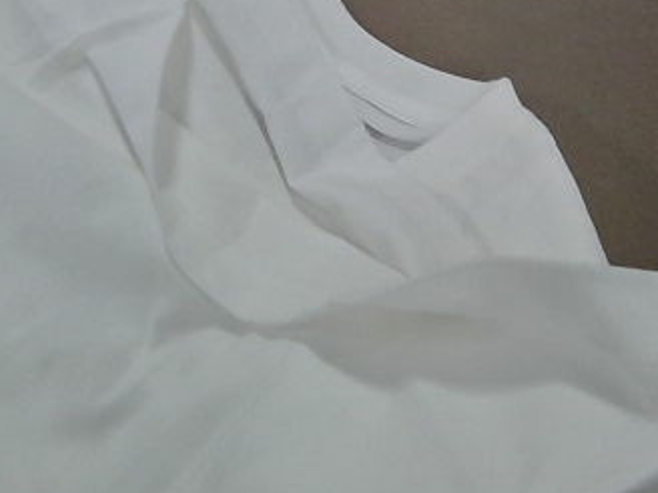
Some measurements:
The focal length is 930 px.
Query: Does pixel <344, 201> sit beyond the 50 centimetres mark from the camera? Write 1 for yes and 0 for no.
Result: 0
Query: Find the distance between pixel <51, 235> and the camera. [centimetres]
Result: About 38.6 centimetres from the camera.
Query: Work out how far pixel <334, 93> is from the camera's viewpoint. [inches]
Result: Looks like 15.3 inches.
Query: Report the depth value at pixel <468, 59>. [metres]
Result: Roughly 0.382 metres.
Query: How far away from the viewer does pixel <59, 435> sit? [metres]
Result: About 0.360 metres.
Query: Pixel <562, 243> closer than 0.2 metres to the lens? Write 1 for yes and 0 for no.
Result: 0
